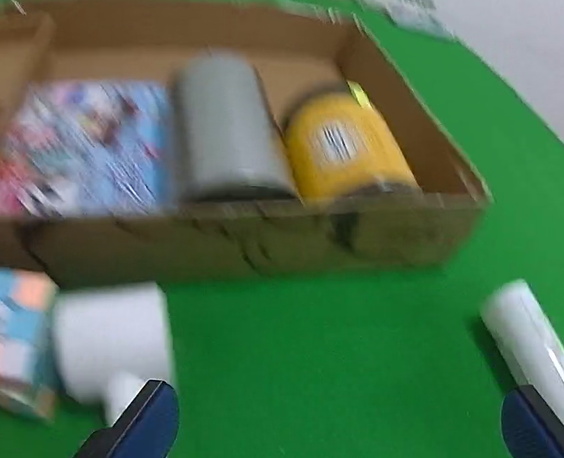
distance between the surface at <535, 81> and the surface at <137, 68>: 127.7 cm
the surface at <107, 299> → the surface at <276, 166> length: 13.6 cm
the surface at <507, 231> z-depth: 42.6 cm
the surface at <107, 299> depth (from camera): 19.3 cm
